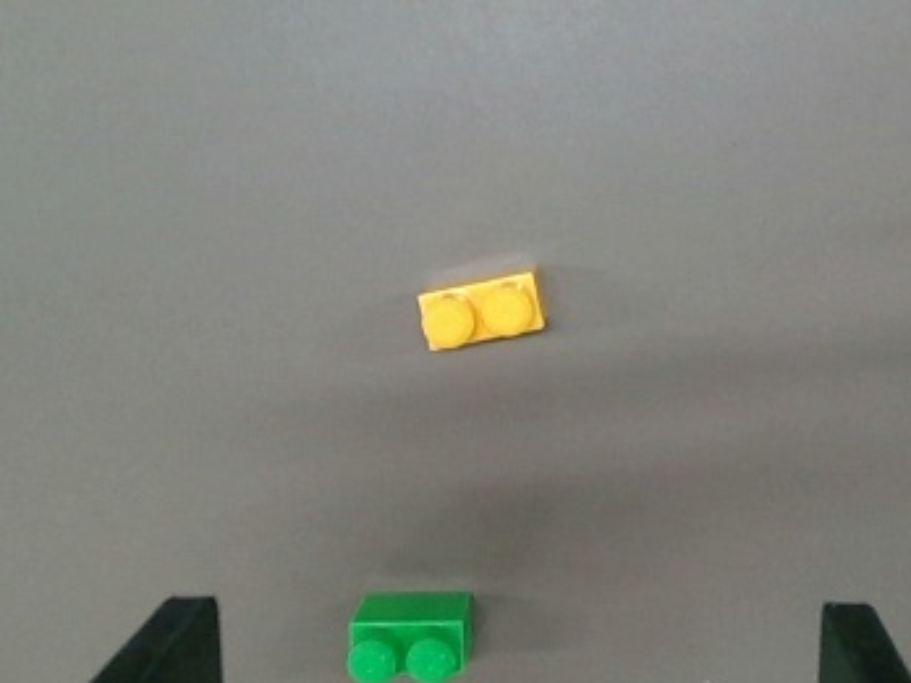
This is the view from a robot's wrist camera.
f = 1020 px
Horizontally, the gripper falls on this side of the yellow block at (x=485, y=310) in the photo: right
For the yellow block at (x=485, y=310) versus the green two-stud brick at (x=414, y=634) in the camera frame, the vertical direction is up.
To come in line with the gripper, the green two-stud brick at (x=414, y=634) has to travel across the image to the right.
